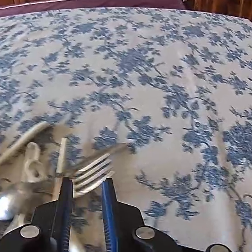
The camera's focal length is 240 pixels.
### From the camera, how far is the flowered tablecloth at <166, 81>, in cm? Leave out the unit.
32.5

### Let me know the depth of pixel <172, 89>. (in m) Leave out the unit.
0.312

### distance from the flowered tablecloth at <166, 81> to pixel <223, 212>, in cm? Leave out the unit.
19.4

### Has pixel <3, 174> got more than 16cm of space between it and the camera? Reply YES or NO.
YES

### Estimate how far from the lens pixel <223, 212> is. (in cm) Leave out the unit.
18.8

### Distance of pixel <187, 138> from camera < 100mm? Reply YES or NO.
NO

